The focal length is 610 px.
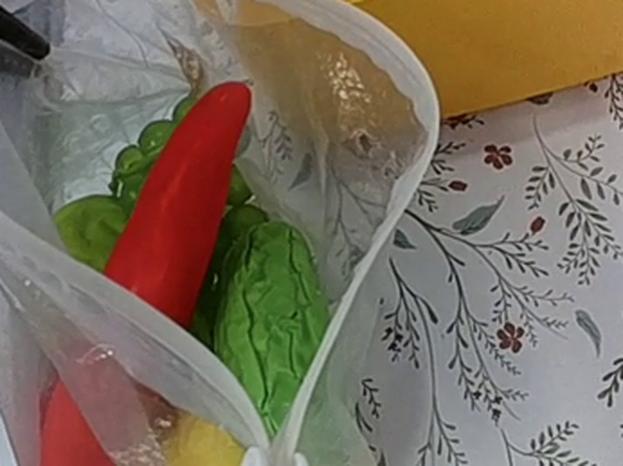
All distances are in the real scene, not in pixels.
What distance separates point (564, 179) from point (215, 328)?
21.2cm

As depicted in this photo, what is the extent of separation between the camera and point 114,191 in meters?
0.230

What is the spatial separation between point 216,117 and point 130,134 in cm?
6.7

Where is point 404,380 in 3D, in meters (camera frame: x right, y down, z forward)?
(0.045, 0.071, 0.287)

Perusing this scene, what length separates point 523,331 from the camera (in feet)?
0.921

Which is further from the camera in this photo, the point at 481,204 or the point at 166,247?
the point at 481,204

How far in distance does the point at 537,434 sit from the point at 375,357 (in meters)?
0.088

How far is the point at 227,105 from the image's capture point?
0.180m

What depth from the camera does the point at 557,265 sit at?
0.291 metres

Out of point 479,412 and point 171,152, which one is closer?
point 171,152

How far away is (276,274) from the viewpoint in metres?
0.194

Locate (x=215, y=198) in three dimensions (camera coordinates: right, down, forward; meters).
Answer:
(-0.029, -0.010, 0.183)

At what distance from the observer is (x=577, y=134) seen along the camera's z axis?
0.322 metres

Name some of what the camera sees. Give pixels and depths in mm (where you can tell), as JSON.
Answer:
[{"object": "zipper", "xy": [137, 324]}, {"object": "red pepper", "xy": [175, 207], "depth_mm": 177}]

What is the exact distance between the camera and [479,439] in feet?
0.863

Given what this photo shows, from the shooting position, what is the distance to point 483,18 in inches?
10.47

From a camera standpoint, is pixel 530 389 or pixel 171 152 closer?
pixel 171 152

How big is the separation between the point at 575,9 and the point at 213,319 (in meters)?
0.222
